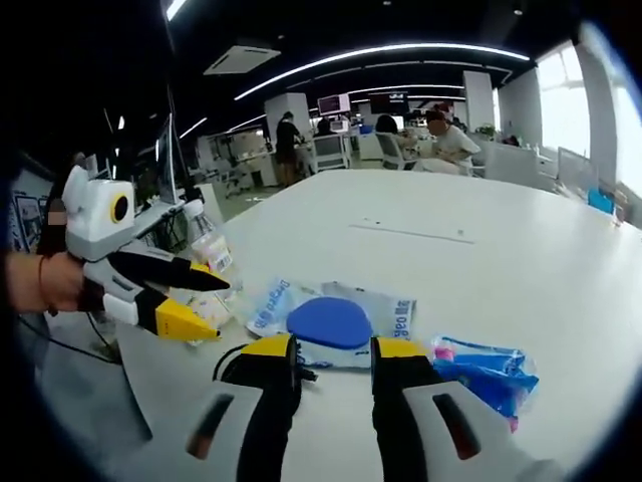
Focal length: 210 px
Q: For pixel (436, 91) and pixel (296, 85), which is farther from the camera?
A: Pixel (296, 85)
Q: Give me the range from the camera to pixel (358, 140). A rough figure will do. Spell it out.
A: One hundred ninety-six inches
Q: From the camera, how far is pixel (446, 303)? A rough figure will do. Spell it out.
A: Ten inches
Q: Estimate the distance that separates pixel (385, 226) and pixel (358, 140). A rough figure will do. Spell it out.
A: Two hundred seven inches
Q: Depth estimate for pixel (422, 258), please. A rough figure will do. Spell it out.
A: Fourteen inches
